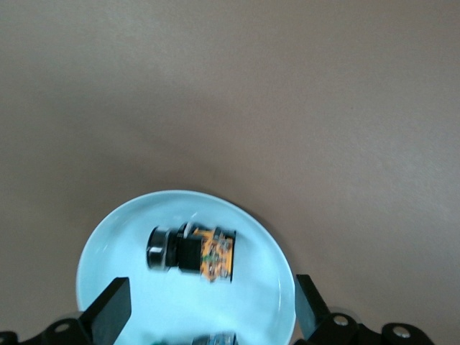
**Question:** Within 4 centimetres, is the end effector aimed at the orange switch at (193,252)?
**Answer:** yes

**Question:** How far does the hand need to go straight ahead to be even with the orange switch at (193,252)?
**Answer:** Approximately 5.0 centimetres.

